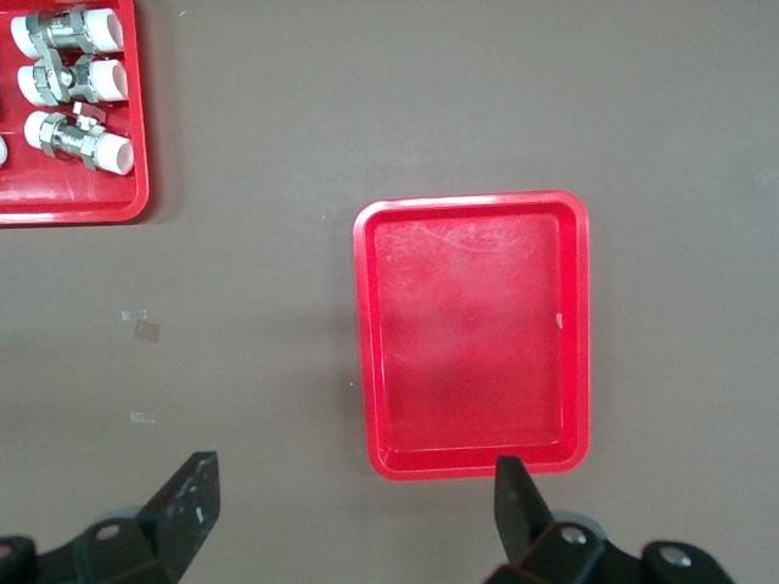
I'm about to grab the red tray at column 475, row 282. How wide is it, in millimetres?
262 mm.
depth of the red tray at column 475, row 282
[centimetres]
56 cm.
